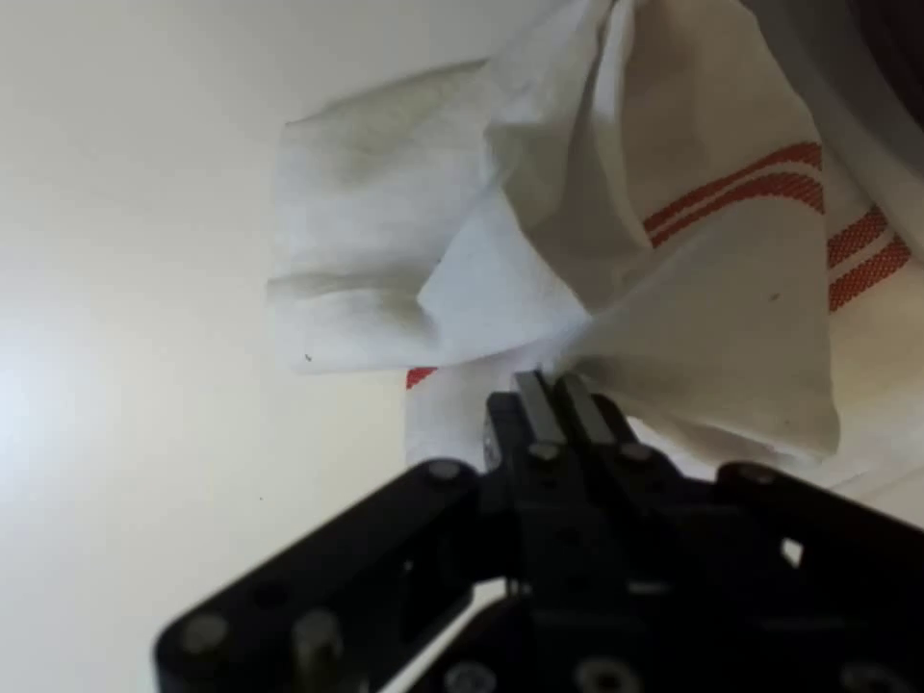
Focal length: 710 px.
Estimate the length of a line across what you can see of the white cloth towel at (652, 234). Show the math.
Actual span ~ 23.4 cm
Opposite edges: (280, 216), (903, 247)
Span in the image = sqrt((903 - 280)**2 + (247 - 216)**2) = 624 px
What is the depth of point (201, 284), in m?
0.315
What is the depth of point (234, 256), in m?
0.310
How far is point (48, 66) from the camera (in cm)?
30.2
